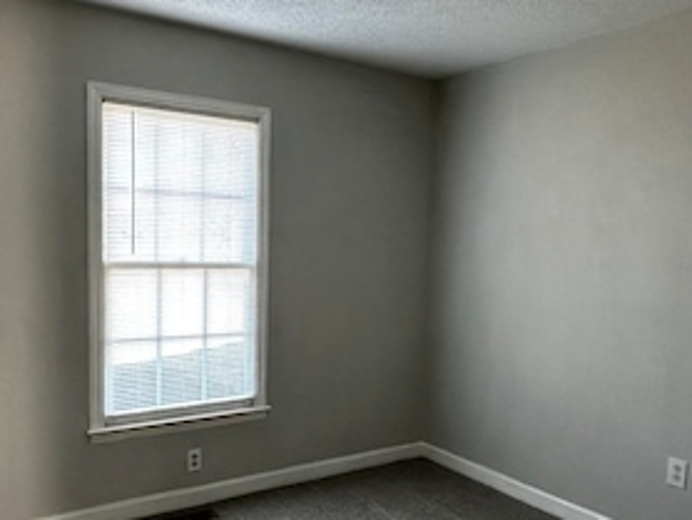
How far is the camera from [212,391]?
3.50 metres

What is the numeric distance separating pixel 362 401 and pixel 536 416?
1058mm

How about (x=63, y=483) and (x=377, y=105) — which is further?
(x=377, y=105)

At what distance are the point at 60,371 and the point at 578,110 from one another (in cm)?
283

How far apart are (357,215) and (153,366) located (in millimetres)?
1473

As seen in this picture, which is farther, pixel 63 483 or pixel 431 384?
pixel 431 384

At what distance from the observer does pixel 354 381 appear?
13.1 feet

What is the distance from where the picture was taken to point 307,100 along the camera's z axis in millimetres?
3759

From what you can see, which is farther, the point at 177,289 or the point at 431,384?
the point at 431,384

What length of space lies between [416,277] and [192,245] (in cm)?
152

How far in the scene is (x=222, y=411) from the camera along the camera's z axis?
11.5ft

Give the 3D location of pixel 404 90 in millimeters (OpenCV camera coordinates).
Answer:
(357, -1023, 4141)

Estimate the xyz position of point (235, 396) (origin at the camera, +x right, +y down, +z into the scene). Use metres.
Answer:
(-0.61, 0.76, 3.57)

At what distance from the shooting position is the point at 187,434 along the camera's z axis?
3.40m

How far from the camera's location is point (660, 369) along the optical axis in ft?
9.80

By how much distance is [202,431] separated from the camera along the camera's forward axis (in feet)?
11.3

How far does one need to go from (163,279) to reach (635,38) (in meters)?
2.54

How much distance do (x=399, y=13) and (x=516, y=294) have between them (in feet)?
5.31

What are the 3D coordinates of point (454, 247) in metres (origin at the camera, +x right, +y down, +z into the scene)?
(0.67, -0.06, 4.11)

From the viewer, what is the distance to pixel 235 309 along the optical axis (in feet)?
11.7

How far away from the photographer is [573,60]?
341 cm
